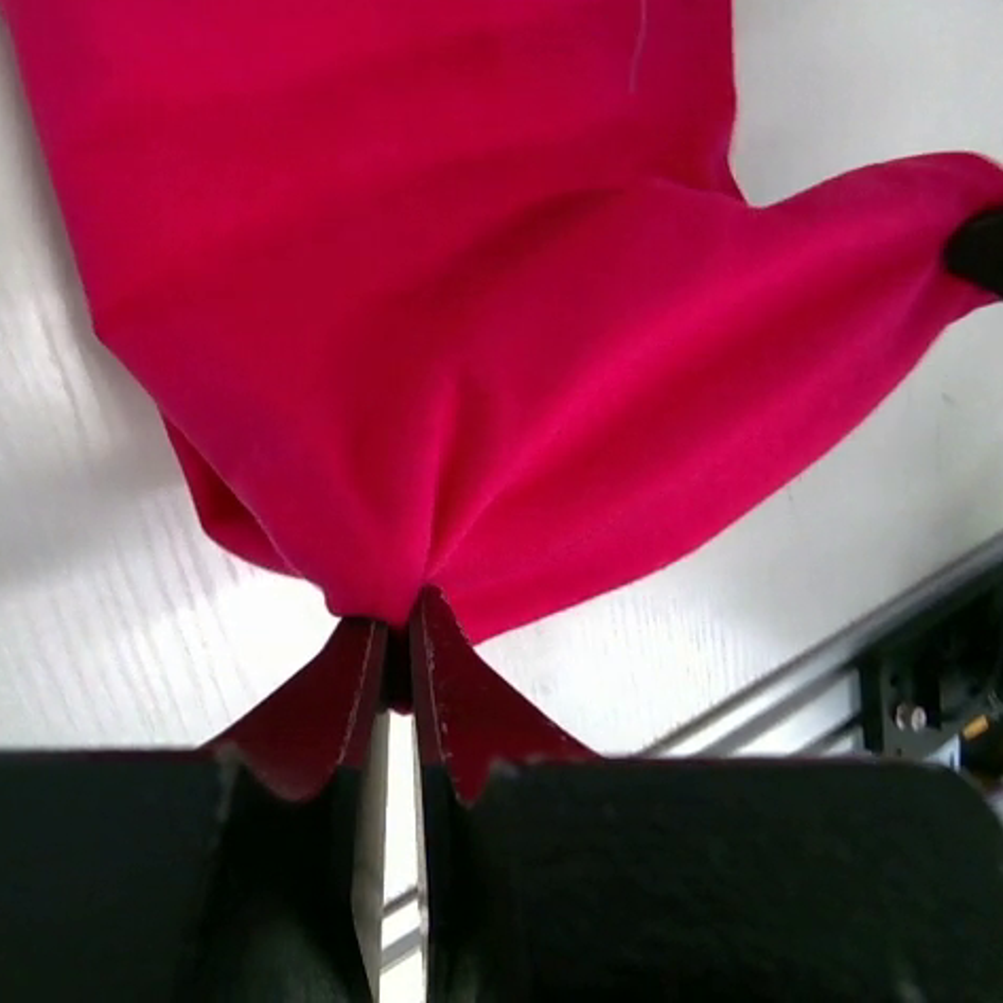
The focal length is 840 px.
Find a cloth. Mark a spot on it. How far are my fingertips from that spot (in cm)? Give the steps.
Where the fingertips would meet: at (400, 603), depth ≈ 14.9 cm
Cloth: at (440, 283), depth ≈ 21.3 cm
Forward = object depth - fingertip depth = 21.3 - 14.9 = 6.4 cm
Right of the fingertips ≈ 0.9 cm
Down from the fingertips ≈ -7.5 cm
Total distance = √(forward² + right² + down²) = √(6.4² + 0.9² + (-7.5)²) = 9.9 cm
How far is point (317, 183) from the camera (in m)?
0.21
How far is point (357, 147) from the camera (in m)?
0.21
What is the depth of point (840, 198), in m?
0.19
